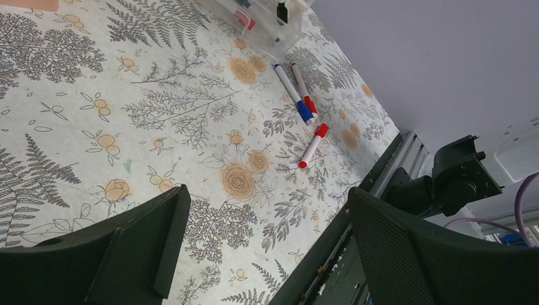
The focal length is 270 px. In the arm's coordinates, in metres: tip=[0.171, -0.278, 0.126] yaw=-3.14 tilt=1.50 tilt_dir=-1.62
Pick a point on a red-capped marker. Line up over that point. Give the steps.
Red-capped marker: at (320, 133)
Going straight down, the gripper lands at: (183, 243)
Offset right in the picture ~ 0.173 m
Offset up in the picture ~ 0.196 m
Picture right, in the arm's axes = (cos(yaw), sin(yaw)) = (cos(-3.14), sin(-3.14)) = (-1.000, -0.002)
Picture up, in the arm's axes = (-sin(yaw), cos(yaw)) = (0.002, -1.000)
Move = offset right * picture right + offset up * picture up = 0.173 * (-1.000, -0.002) + 0.196 * (0.002, -1.000) = (-0.173, -0.196) m
Goal = tip + move = (0.171, -0.278) + (-0.173, -0.196) = (-0.002, -0.474) m
Distance to move = sqrt((-0.173)**2 + (-0.196)**2) = 0.261 m
Already lined up (within 0.02 m)? 0.261 >= 0.02, so no
